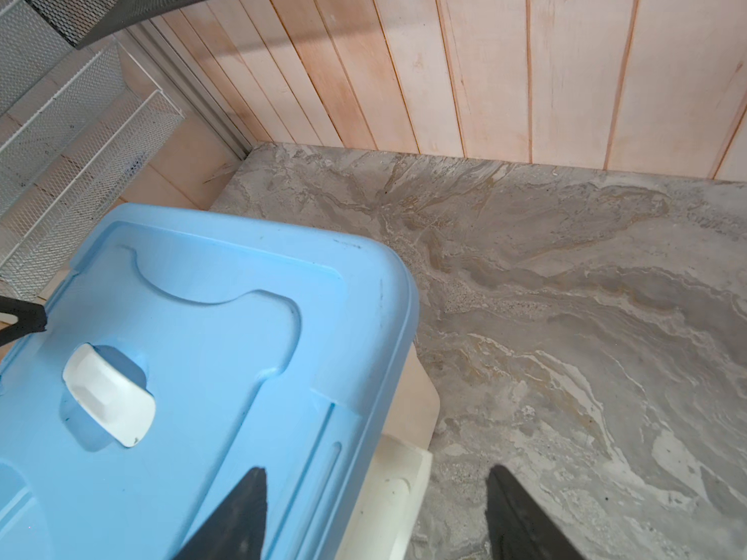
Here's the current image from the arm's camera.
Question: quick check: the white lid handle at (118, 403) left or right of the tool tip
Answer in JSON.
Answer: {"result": "left"}

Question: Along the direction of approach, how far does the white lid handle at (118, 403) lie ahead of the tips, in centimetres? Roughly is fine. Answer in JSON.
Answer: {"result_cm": 8}

